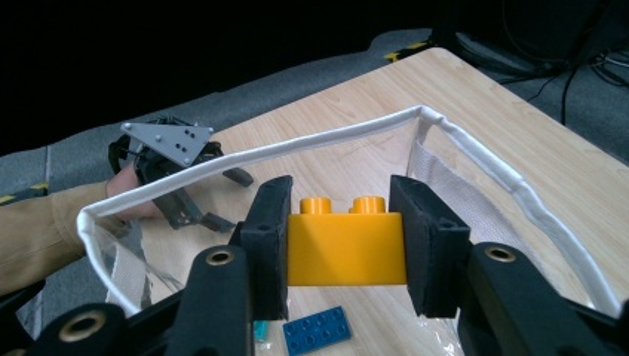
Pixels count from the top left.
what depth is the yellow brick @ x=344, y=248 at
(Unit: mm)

89mm.

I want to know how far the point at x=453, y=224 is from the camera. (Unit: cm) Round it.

7cm.

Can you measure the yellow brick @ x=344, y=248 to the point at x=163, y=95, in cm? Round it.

142cm.

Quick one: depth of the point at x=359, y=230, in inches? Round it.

4in.

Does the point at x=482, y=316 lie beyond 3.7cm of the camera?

Yes.

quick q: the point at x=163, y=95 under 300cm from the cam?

Yes.

